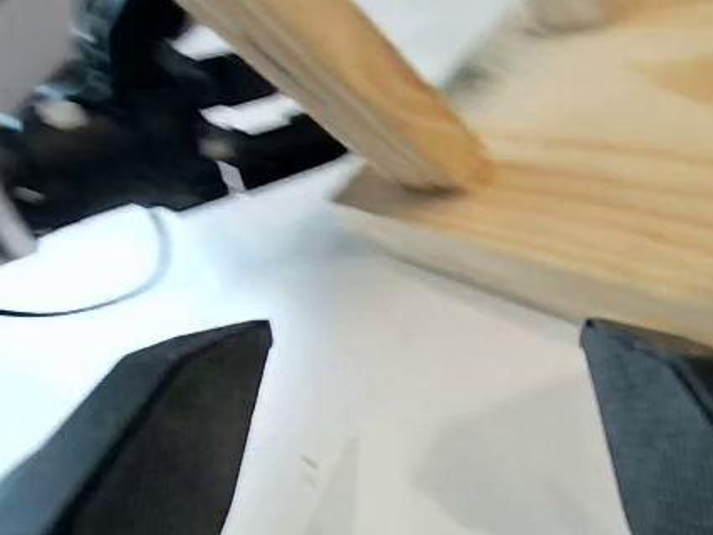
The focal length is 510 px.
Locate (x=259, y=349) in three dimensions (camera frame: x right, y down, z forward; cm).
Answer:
(-1.8, 1.6, 9.9)

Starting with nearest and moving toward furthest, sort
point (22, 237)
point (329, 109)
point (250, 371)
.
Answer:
point (250, 371) → point (329, 109) → point (22, 237)

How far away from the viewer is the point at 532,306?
6.60 inches

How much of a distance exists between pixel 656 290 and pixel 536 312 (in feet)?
0.161

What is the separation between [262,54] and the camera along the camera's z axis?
16.0 centimetres

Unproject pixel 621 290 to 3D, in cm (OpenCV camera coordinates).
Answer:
(7.0, 0.6, 12.9)

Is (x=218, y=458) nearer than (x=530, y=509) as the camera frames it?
Yes

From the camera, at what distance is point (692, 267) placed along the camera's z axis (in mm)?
118

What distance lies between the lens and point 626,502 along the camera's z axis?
0.245ft

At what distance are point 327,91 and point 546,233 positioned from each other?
78 millimetres

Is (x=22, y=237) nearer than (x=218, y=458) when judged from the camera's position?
No

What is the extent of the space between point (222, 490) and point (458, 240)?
11.5 centimetres

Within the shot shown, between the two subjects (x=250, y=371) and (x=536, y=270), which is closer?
(x=250, y=371)

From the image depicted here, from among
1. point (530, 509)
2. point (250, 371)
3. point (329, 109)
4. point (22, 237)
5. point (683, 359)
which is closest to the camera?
point (683, 359)

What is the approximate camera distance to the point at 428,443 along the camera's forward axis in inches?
6.01

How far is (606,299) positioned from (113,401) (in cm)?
12.2

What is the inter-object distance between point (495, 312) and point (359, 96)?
83 mm

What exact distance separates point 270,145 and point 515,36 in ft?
0.393

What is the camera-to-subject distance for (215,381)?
8.1 centimetres

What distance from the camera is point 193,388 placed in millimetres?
74

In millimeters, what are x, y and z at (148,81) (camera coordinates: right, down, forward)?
(-88, -79, 239)

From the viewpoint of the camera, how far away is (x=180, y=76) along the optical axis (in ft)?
0.804

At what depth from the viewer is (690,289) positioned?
11.5cm
